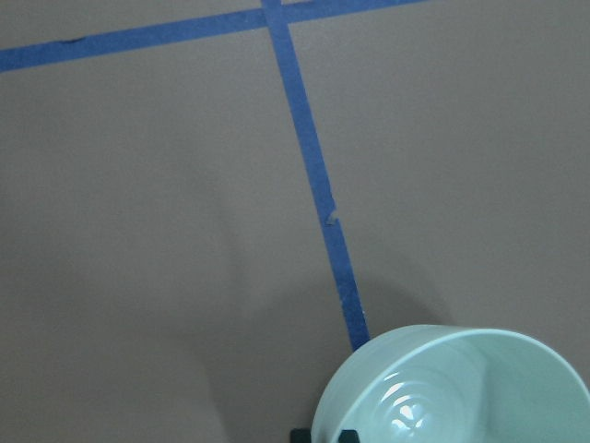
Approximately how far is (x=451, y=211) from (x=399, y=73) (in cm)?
7.6

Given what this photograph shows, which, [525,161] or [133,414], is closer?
[133,414]

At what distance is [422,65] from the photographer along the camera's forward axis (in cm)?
22.2

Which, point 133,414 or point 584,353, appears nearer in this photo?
point 133,414

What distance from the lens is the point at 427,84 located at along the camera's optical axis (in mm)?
221

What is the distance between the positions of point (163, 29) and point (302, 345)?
0.161 meters

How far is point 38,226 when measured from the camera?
0.185m

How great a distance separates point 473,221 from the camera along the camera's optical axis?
0.221 m

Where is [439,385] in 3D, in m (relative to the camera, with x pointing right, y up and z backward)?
(0.070, -0.079, -0.208)

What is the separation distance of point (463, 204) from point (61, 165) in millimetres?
193

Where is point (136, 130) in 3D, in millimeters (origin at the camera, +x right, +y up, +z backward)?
(-72, 42, -194)

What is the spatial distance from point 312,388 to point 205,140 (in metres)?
0.127

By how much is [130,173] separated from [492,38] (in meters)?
0.200

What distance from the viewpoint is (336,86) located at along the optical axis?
0.213 meters

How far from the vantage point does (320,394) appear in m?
0.202

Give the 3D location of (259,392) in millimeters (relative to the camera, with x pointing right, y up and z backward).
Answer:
(-16, -78, -197)

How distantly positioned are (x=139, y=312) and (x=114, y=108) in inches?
3.63

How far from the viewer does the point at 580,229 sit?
0.232m

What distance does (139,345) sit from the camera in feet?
0.620

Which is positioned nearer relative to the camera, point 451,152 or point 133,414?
point 133,414

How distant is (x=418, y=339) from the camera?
0.596 ft
